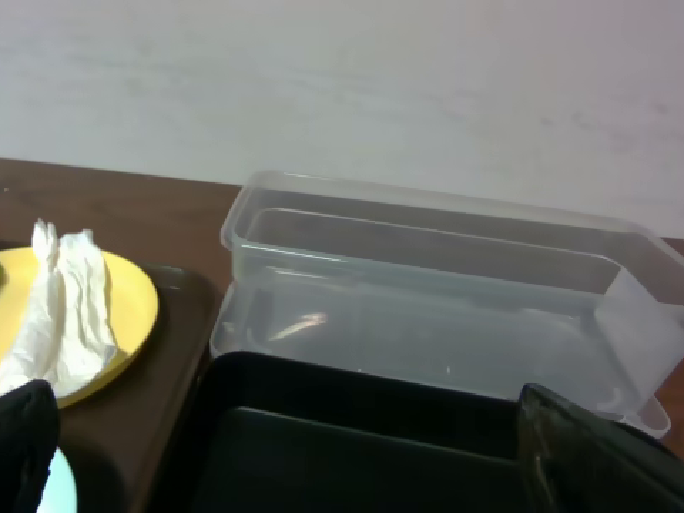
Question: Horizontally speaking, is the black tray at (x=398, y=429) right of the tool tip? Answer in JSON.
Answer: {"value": true}

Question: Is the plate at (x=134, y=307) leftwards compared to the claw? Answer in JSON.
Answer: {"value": true}

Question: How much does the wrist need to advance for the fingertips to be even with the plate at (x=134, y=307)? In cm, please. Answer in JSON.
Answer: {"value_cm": 24.1}

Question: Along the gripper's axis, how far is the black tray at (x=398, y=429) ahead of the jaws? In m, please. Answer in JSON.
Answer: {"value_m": 0.149}

